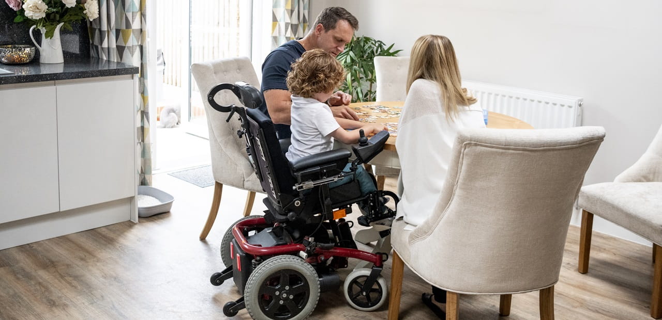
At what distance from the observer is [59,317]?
2.49m

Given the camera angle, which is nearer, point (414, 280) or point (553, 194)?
point (553, 194)

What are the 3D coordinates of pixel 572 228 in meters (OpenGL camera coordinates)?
(1.40, -0.40, -3.72)

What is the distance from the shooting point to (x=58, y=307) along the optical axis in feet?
8.42

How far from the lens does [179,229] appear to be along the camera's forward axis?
3436mm

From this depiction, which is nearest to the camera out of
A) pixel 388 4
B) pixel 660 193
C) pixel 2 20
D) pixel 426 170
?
pixel 426 170

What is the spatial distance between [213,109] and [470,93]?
48.0 inches

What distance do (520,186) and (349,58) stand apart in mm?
2830

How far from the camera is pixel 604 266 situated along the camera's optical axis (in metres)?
3.22

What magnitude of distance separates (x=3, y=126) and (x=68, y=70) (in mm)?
417

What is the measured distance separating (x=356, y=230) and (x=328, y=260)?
61cm

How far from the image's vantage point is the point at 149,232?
3391mm

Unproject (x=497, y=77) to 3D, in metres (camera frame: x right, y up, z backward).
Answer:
(1.06, 0.52, -4.07)

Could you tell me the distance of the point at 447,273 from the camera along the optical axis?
6.64 feet

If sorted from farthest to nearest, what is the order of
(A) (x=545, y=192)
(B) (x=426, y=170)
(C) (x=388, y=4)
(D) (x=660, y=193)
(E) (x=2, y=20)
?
(C) (x=388, y=4) > (E) (x=2, y=20) > (D) (x=660, y=193) > (B) (x=426, y=170) > (A) (x=545, y=192)

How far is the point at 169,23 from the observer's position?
191 inches

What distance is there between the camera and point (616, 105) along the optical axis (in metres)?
3.55

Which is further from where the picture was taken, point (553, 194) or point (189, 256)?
point (189, 256)

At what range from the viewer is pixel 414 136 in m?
2.23

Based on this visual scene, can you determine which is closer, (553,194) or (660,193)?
(553,194)

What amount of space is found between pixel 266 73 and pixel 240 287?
976 mm

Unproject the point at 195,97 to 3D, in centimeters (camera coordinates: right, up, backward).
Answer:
(-112, 52, -531)

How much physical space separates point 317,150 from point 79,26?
1976mm
